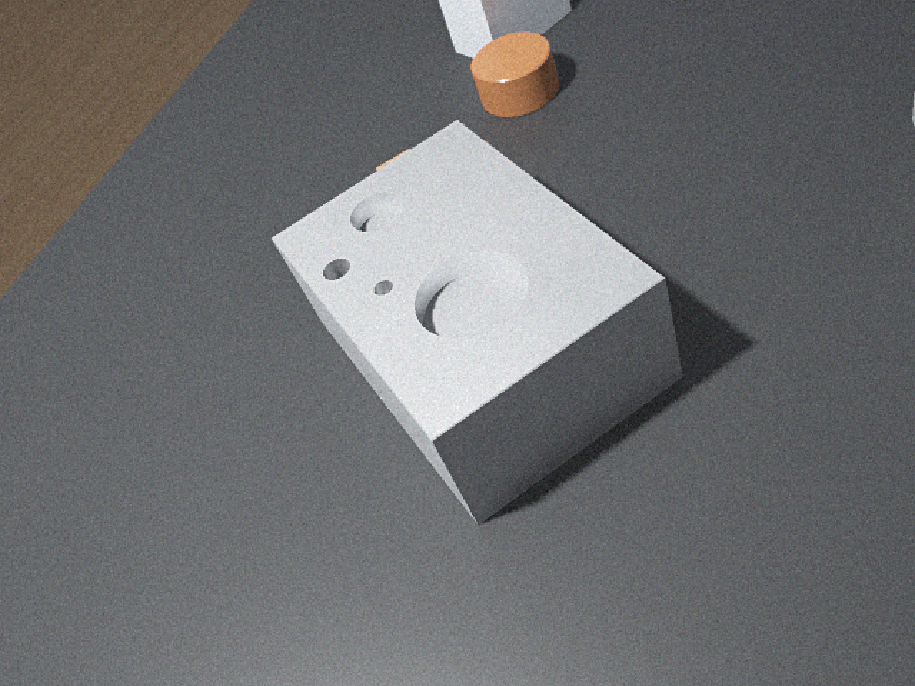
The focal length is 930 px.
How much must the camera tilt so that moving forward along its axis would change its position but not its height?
47°
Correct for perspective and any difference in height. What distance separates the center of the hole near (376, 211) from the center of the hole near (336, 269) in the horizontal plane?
1.4 inches
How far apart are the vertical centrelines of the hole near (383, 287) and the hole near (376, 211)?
1.9 inches
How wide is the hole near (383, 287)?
0.3 inches
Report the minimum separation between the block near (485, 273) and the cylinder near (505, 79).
3.0 inches
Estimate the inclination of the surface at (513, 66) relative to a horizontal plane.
0°
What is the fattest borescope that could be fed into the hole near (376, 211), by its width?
1.0 inches
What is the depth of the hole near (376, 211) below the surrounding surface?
0.4 inches
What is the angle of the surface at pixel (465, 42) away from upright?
0°
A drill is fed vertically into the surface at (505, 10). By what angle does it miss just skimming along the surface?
0°
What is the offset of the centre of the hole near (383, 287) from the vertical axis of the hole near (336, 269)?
1.1 inches
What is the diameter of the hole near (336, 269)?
0.5 inches
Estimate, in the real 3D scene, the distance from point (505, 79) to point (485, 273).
6.8 inches
